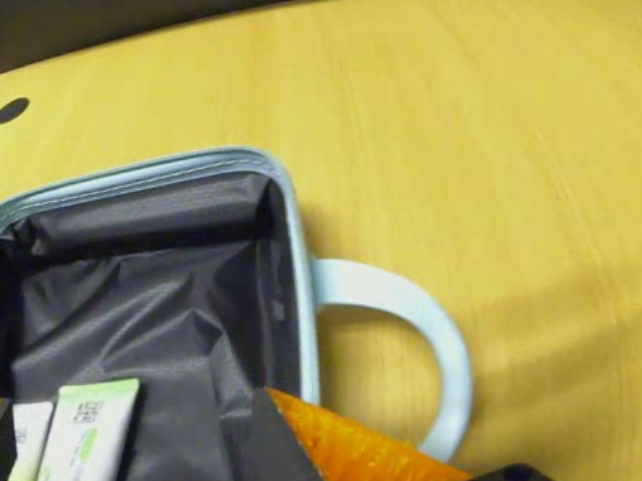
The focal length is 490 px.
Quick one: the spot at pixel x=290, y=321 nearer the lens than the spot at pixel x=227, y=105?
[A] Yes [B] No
[A]
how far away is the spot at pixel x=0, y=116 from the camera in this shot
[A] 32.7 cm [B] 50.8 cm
[B]
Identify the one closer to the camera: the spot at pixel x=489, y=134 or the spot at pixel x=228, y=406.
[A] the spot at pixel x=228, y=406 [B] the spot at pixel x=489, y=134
[A]
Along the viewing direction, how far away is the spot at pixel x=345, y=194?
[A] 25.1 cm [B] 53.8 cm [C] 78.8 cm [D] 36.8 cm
[D]
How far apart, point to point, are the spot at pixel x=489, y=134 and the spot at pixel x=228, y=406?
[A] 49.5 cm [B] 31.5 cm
[B]
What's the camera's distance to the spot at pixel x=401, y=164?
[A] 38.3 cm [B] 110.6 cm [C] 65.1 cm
[A]
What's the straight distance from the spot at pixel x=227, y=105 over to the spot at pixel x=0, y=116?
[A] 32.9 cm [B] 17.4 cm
[A]
